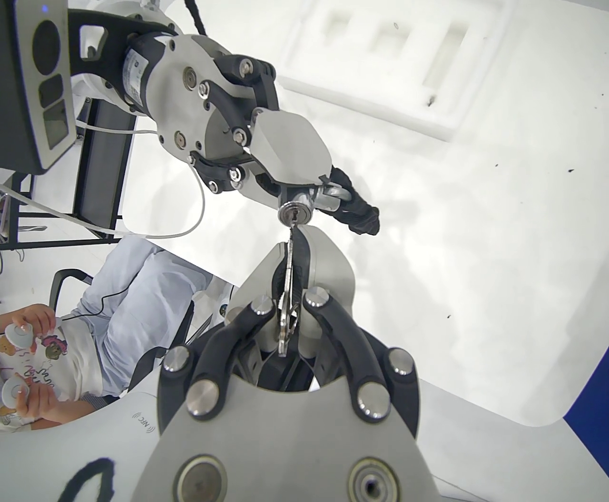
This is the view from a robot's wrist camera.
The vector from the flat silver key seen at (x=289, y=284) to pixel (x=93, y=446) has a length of 362 millimetres.
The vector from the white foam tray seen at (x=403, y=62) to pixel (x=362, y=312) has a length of 396 millimetres.
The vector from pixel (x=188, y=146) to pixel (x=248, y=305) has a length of 125 millimetres.
